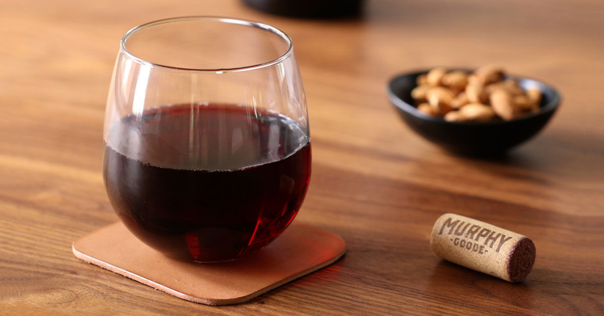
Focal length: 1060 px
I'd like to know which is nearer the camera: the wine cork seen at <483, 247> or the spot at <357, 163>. the wine cork seen at <483, 247>
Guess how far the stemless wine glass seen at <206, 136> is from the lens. 0.443 m
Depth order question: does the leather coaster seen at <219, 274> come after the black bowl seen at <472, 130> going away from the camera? nope
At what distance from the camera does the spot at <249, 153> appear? 0.447 m
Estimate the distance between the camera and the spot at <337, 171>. 0.578 m
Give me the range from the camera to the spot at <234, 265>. 0.477 m
